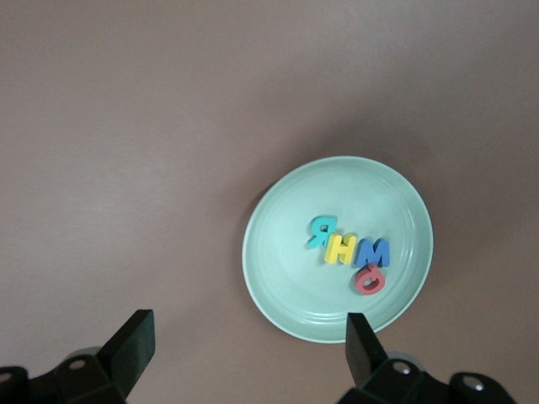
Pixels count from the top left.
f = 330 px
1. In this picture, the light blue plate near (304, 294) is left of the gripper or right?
Right.
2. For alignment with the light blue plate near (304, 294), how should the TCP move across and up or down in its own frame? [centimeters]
4.6 centimetres right and 5.2 centimetres down.
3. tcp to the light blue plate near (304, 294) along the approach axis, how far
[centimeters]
19.1 centimetres.
